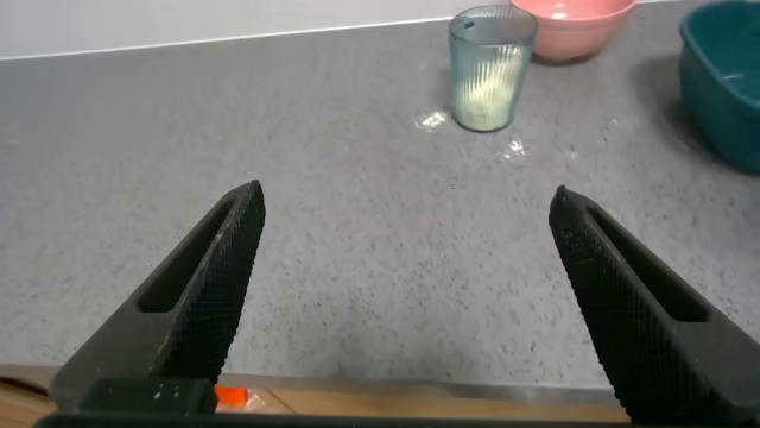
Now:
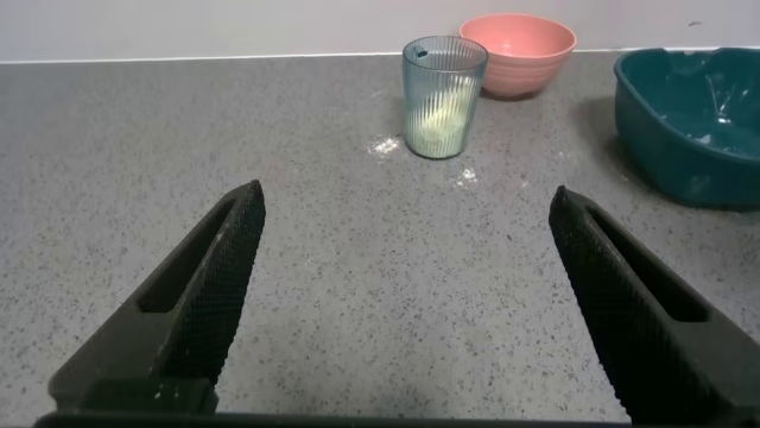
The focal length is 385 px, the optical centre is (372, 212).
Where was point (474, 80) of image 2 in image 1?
[523, 49]
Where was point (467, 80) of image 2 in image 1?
[515, 50]
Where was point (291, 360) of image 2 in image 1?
[350, 324]
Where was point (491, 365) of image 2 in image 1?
[533, 333]
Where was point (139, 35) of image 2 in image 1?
[194, 17]
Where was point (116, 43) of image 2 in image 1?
[175, 26]
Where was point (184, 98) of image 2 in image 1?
[239, 78]
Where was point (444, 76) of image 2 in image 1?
[492, 48]
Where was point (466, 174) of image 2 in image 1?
[513, 146]
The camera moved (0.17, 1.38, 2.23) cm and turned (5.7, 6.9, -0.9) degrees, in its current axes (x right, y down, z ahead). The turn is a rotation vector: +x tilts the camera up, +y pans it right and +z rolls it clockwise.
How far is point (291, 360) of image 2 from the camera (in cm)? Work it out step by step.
Same point in image 1: (350, 324)
Lens distortion: small
Without the rotation = (350, 324) rotated by (-5.7, -6.9, 0.9) degrees = (299, 368)
Shift in x = 299 - 291 = 8 px, too small to triangulate
Depth: about 27.2 cm
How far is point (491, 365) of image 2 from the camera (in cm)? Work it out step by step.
Same point in image 1: (533, 333)
Lens distortion: small
Without the rotation = (533, 333) rotated by (-5.7, -6.9, 0.9) degrees = (483, 373)
Shift in x = 483 - 491 = -8 px, too small to triangulate
Depth: about 26.6 cm
